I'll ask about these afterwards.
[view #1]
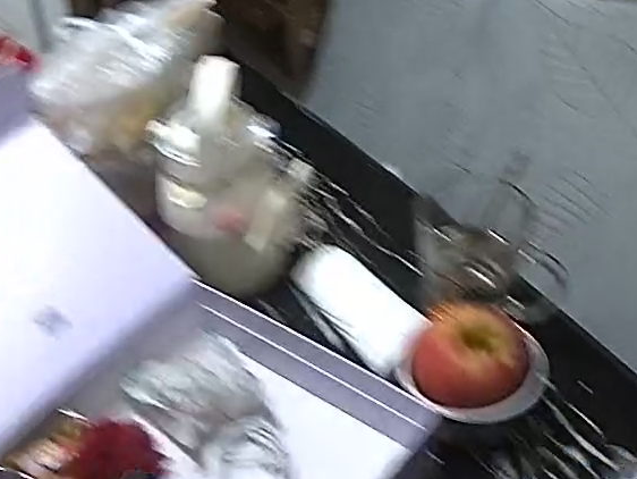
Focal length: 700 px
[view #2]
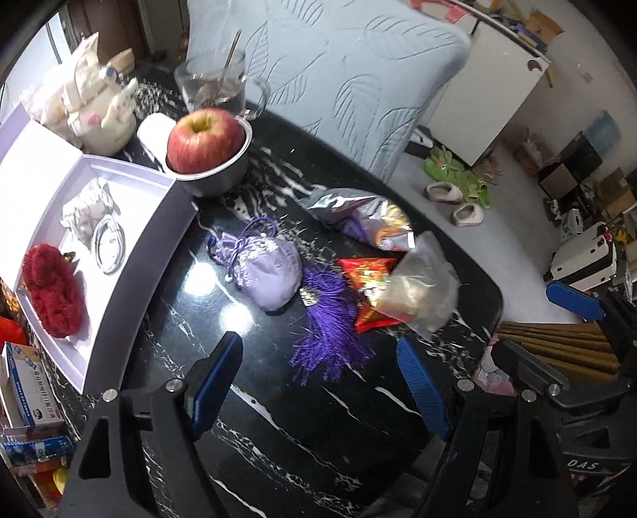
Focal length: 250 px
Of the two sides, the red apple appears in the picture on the left.
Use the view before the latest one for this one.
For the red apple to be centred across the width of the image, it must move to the left.
